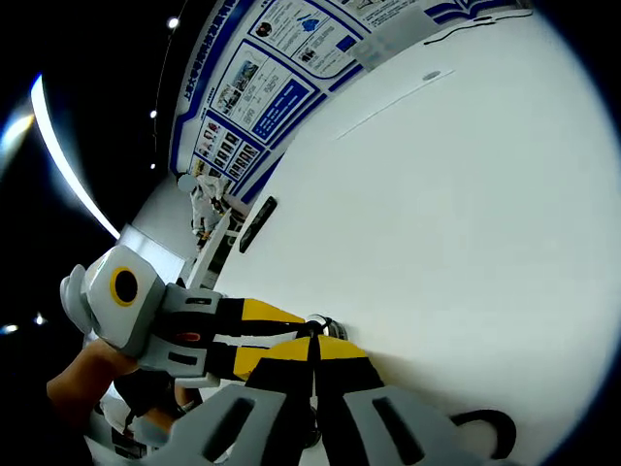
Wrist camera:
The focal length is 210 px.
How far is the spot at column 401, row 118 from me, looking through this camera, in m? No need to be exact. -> 0.24 m
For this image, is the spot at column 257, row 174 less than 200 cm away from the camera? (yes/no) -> no
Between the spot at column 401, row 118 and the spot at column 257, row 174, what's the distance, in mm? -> 3286 mm
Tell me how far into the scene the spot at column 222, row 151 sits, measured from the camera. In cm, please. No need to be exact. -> 288 cm
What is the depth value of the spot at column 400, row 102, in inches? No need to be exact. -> 10 in
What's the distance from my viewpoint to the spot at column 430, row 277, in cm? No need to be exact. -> 11 cm
